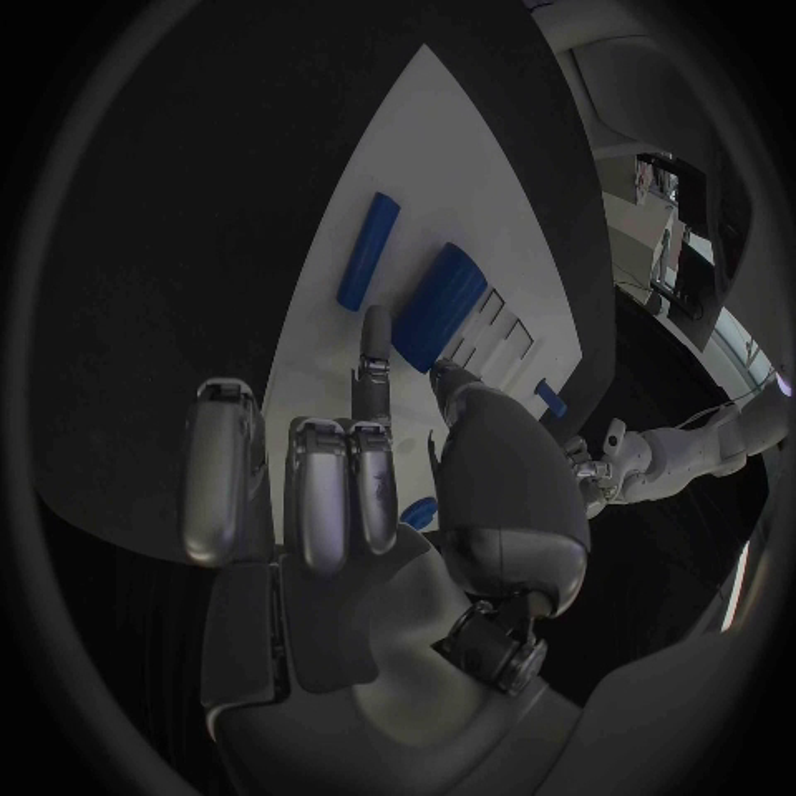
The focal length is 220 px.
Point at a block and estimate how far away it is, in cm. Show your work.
Location: (438, 305)
Endpoints: (413, 292), (460, 324)
Apparent span = √((460 − 413)² + (324 − 292)²) = 57 px
Real span ≈ 3.1 cm
Distance from the camera = focal length × real span ÷ apparent span = 220 × 3.1 ÷ 57 = 12.0 cm
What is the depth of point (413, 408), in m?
0.20
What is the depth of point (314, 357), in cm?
13.6
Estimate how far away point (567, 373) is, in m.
0.30
